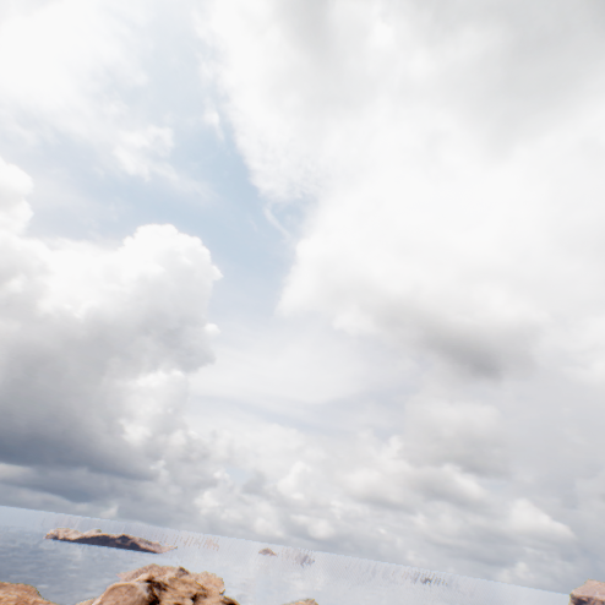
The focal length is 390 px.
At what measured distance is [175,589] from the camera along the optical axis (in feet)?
165

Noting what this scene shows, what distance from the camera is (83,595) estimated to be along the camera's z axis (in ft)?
245

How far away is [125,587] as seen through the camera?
37874 mm

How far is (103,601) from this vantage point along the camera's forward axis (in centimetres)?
3697

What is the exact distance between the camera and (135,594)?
37289 mm

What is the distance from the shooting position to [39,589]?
2908 inches

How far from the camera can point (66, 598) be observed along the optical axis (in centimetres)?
7110

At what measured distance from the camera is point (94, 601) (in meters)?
37.5
